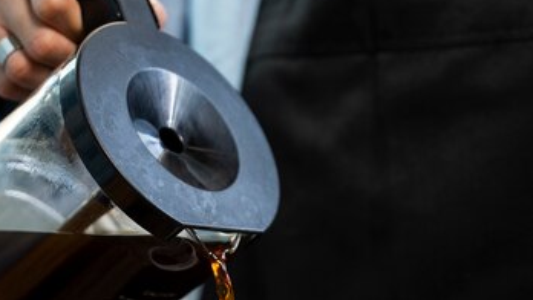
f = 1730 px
(1) Estimate depth: the black handle @ <100, 14>.
(A) 3848 mm (B) 887 mm (C) 1847 mm
Solution: B
(2) From the camera, how far is the metal lid @ <166, 132>?
(A) 812 mm (B) 419 mm (C) 112 mm (D) 217 mm
Solution: A
(3) Find the distance between pixel <330, 68> and the camera.
(A) 1940 mm (B) 3648 mm (C) 6859 mm (D) 1032 mm
Solution: D
(4) Could you work out the distance between pixel <319, 117> and the metal lid @ <166, 132>?
(A) 238 mm (B) 457 mm (C) 124 mm (D) 876 mm
Solution: A
(5) What's the distance from my viewpoint to pixel <319, 117>?
(A) 1033 mm (B) 541 mm (C) 284 mm (D) 149 mm
Solution: A
(6) distance camera pixel <342, 256>
(A) 1019 mm (B) 1705 mm
Solution: A
